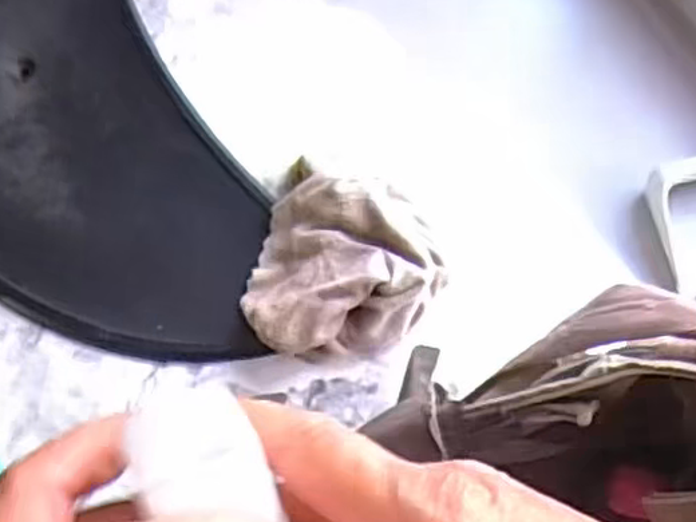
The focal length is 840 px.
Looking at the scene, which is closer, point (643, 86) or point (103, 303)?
point (103, 303)

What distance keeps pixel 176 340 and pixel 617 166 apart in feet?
3.815

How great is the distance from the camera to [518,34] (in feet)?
5.045

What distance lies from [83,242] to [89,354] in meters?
0.088

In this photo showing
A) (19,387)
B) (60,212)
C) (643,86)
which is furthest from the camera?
(643,86)

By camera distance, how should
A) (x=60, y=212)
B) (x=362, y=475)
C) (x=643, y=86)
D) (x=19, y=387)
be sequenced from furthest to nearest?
(x=643, y=86), (x=60, y=212), (x=19, y=387), (x=362, y=475)

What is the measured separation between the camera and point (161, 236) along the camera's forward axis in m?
0.642

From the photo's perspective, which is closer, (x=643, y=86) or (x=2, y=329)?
(x=2, y=329)

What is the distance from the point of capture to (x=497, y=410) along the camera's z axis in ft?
1.171

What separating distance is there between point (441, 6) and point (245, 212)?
99.3cm

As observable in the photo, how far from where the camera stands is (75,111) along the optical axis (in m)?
0.716

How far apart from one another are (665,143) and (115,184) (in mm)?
1165

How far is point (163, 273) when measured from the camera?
0.630 meters

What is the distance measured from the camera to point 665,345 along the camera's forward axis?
0.341 m

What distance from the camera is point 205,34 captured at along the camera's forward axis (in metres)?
0.752

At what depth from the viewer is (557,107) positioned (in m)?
1.570

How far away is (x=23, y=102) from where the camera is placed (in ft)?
2.382

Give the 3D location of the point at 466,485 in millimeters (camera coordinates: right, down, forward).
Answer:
(30, 57, 216)

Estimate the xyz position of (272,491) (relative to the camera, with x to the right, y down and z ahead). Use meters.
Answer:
(-0.020, 0.061, 0.222)

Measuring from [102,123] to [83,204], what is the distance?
3.11 inches

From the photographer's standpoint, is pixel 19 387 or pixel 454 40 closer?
pixel 19 387

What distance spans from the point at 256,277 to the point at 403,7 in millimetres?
1018

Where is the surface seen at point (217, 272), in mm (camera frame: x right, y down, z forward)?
(-97, 8, 628)
